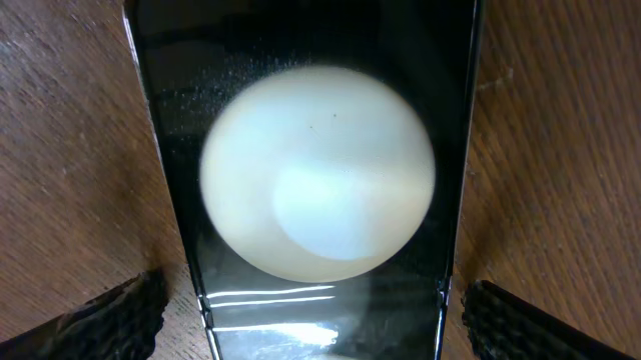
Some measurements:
The range from the camera to pixel [244, 88] is 7.6 cm.
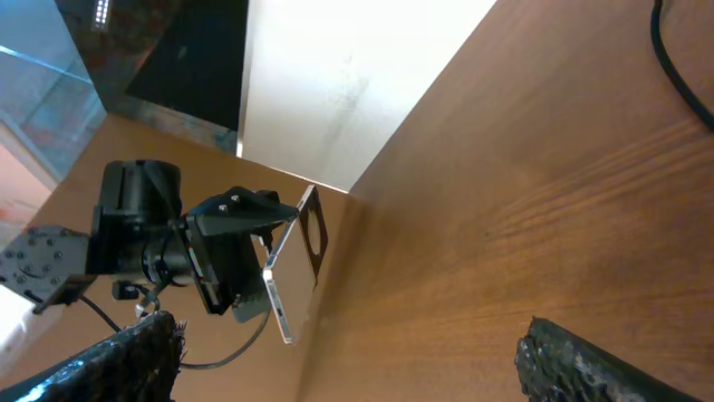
The range from the camera to pixel [87, 149] is 101.3 cm.
